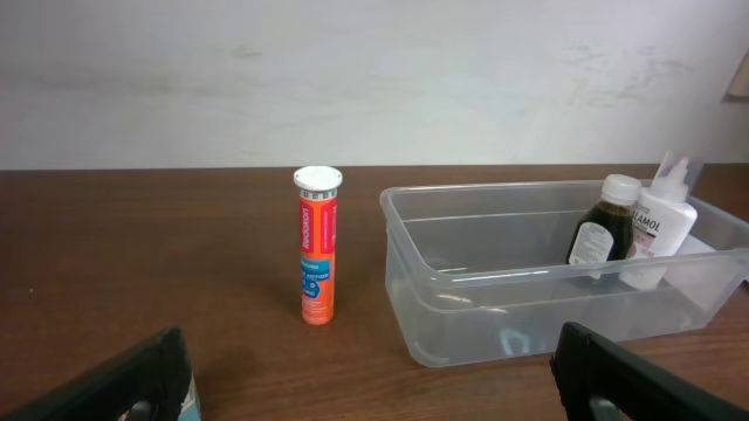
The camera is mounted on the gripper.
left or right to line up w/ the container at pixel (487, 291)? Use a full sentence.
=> For alignment with the container at pixel (487, 291), the direction of travel is right.
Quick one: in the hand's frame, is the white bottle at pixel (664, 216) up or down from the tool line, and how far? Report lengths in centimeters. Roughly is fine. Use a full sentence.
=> For the arm to point straight at the white bottle at pixel (664, 216), its up/down shift in the gripper's frame is 9 centimeters down.
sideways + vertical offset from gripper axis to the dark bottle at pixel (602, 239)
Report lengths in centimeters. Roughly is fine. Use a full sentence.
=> To line the gripper up with the dark bottle at pixel (602, 239) in its own frame, it should move 22 centimeters to the right and 11 centimeters down.
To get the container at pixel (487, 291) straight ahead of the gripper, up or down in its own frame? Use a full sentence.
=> In the end effector's frame, pointing straight at the container at pixel (487, 291) requires the gripper to move down.
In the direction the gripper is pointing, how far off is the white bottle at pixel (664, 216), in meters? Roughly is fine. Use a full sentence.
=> The forward offset of the white bottle at pixel (664, 216) from the gripper's fingertips along the gripper's axis is 0.25 meters.
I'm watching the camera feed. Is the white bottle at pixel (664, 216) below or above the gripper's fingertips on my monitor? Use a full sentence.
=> The white bottle at pixel (664, 216) appears above the gripper's fingertips in the image.
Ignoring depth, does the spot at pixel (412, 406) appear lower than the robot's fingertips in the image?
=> Yes.
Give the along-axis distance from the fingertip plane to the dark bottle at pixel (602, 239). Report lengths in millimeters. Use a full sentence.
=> In the pointing direction, the distance still to close between the jaws and the dark bottle at pixel (602, 239) is 249 millimeters.
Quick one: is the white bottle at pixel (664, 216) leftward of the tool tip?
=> No
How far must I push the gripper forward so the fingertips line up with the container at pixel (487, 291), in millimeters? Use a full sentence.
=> The axial distance from the jaws to the container at pixel (487, 291) is 137 millimeters.
